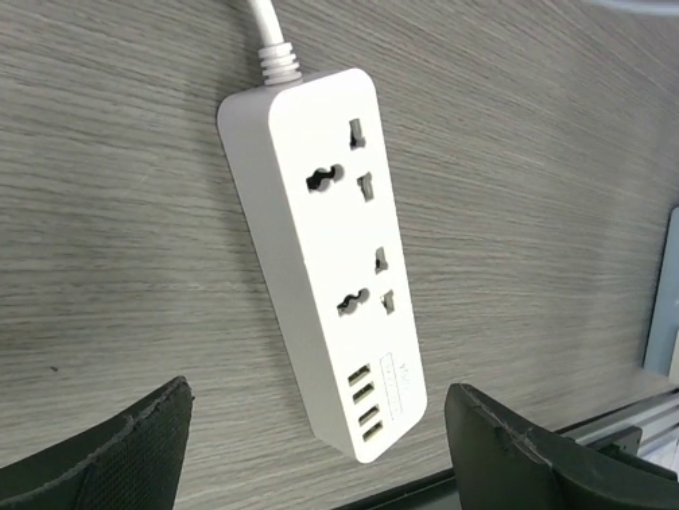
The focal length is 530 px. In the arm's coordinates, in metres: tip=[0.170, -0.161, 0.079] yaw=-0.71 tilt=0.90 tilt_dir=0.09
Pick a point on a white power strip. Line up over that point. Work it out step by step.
White power strip: at (303, 140)
Going straight down, the gripper lands at: (201, 336)
Offset right in the image ≈ 0.024 m
Offset up in the image ≈ 0.070 m
Image right, in the arm's axes = (cos(yaw), sin(yaw)) = (cos(-0.71), sin(-0.71)) = (0.758, -0.652)
Image up, in the arm's axes = (-sin(yaw), cos(yaw)) = (0.652, 0.758)
Move = offset right · image right + offset up · image up = 0.024 · (0.758, -0.652) + 0.070 · (0.652, 0.758) = (0.064, 0.037) m
New position = tip + move = (0.170, -0.161) + (0.064, 0.037) = (0.234, -0.124) m
Distance to move = √(0.064² + 0.037²) = 0.074 m
Lined up before the move (within 0.02 m)? 0.074 ≥ 0.02, so no
